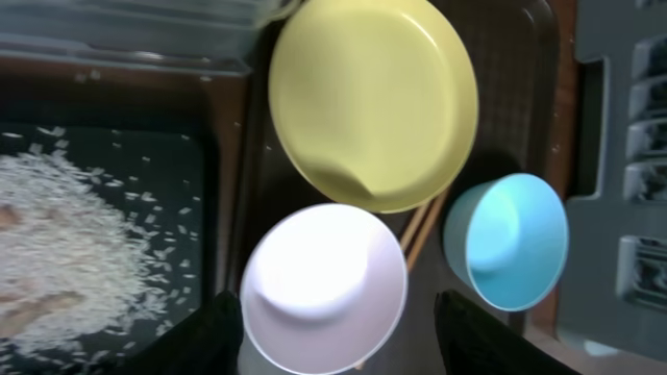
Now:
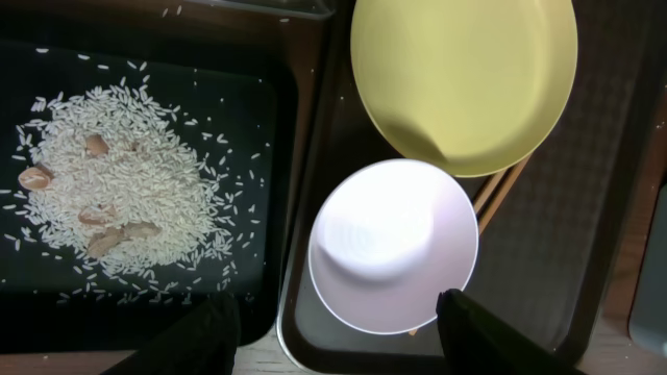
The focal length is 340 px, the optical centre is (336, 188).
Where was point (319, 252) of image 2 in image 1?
[255, 297]
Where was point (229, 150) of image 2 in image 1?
[156, 207]
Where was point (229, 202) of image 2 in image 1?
[160, 259]
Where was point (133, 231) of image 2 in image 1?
[53, 303]
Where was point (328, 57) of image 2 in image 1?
[251, 111]
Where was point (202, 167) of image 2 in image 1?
[128, 227]
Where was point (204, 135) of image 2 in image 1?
[129, 195]
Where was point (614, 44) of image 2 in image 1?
[508, 83]
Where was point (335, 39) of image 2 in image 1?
[256, 93]
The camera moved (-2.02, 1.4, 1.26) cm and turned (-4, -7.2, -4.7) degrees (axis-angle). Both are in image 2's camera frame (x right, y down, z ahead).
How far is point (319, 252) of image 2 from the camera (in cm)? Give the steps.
Same point in image 1: (255, 297)
Lens distortion: small
Corrected for the turn = (255, 297) rotated by (4, 7.2, 4.7) degrees = (293, 264)
Shift in x = 293 - 319 = -26 px
Pixels from centre = 293 - 336 = -43 px
Depth = (focal length * move right - pixels from centre * move ahead) / shift = (340 * (-2.02) - (-43) * 1.26) / (-26) = (-686.8 - (-54.18)) / (-26) = -632.62 / (-26) = 24.3 cm
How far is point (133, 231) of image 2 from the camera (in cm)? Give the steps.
Same point in image 1: (53, 303)
Lens distortion: small
Corrected for the turn = (53, 303) rotated by (4, 7.2, 4.7) degrees = (116, 249)
Shift in y = 249 - 231 = 18 px
Pixels from centre = 249 - 188 = 61 px
Depth = (focal length * move down - pixels from centre * move ahead) / shift = (340 * 1.4 - 61 * 1.26) / 18 = (476 - 76.86) / 18 = 399.14 / 18 = 22.2 cm
